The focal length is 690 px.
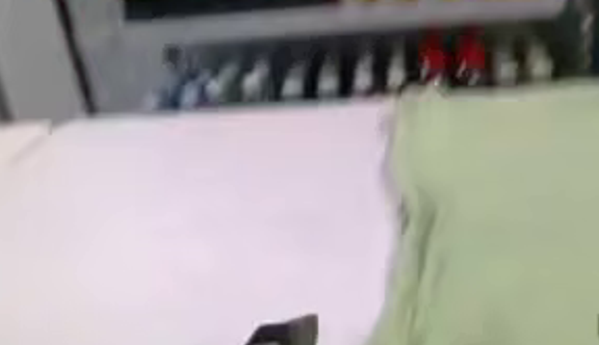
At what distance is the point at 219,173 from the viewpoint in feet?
1.47

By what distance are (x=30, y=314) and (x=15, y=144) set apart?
8.23 inches

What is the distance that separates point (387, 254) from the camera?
1.134 ft

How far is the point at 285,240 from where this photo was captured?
375mm

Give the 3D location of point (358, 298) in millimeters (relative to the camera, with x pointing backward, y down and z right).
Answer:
(-324, 59, 29)

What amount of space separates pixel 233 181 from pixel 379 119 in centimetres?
10.8

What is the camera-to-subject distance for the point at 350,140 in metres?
0.45

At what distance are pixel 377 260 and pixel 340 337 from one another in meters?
0.05

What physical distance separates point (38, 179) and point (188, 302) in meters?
0.19

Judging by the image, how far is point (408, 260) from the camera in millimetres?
338

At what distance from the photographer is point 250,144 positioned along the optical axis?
1.552 ft

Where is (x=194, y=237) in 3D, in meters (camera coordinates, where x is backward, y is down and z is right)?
(-0.394, 0.036, -0.056)

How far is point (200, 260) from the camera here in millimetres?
377

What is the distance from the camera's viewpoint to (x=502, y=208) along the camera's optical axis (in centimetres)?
35.7

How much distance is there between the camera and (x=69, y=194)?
463 millimetres

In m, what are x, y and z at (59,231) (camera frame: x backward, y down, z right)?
(-0.429, 0.034, -0.137)

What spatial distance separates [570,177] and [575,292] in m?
0.09

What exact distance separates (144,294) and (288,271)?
73 mm
